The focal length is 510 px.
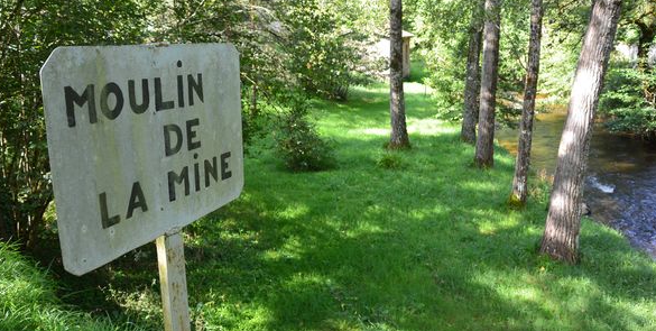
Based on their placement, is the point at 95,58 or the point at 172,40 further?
the point at 172,40

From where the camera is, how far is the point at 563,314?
20.9ft

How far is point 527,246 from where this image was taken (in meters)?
8.65

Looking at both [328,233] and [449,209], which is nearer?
[328,233]

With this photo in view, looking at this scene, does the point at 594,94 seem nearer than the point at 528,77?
Yes

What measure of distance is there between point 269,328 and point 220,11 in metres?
4.01

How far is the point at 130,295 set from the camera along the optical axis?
225 inches

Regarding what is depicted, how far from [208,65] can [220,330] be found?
3.80 meters

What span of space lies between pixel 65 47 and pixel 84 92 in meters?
0.18

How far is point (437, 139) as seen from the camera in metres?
18.4

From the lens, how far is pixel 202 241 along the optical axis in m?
7.65

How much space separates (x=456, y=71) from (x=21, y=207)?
1971 centimetres

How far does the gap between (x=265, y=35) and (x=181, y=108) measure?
24.7ft

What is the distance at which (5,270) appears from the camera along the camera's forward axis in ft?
13.6

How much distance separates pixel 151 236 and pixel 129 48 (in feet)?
2.70

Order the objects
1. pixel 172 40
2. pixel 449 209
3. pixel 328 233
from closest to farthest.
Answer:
pixel 172 40 → pixel 328 233 → pixel 449 209

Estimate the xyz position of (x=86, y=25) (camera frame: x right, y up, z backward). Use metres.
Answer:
(-2.28, 1.33, -4.82)

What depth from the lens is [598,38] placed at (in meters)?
7.37

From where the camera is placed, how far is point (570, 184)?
7970 mm

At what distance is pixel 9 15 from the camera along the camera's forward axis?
4833 mm

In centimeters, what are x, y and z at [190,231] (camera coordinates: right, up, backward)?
(-203, -98, -751)

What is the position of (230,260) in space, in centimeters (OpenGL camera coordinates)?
(-143, -139, -745)

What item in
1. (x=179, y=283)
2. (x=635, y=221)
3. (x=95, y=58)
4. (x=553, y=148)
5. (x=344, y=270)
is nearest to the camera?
(x=95, y=58)
